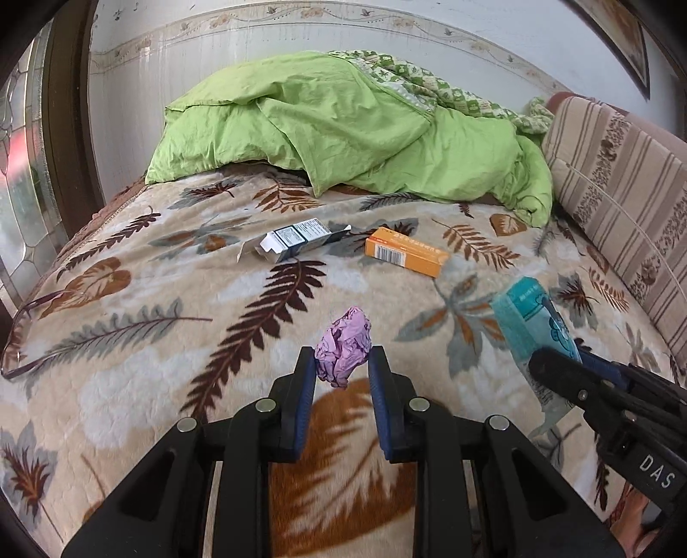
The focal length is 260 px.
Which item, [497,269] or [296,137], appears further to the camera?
[296,137]

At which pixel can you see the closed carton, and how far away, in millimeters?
[406, 256], 318 millimeters

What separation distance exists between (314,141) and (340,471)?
0.497 m

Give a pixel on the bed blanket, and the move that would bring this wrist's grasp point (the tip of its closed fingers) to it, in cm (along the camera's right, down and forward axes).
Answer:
[129,386], offset (-17.9, 5.0, 2.5)

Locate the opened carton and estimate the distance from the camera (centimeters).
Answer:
(296,245), 29.9 centimeters

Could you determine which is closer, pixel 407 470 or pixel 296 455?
pixel 296 455

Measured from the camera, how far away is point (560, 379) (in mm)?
88

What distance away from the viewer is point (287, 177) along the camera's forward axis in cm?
51.8

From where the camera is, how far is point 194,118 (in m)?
0.454

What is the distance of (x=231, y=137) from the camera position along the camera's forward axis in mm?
435

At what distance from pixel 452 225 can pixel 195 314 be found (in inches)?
17.29

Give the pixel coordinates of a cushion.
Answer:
(623, 206)

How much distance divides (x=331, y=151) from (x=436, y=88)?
0.451m

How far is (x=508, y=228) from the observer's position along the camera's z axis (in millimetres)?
488

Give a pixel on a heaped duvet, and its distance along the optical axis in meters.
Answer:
[344, 129], 0.439 meters

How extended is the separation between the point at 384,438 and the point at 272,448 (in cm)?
3.4

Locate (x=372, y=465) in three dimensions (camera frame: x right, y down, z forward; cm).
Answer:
(2.0, 11.8, 14.4)

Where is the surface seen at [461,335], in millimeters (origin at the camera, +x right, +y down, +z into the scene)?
(123, 51, 251)

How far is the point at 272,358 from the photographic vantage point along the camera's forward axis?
208mm

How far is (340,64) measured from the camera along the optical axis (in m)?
0.466

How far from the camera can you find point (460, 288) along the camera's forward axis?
310 millimetres

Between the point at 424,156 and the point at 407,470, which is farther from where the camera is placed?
the point at 424,156
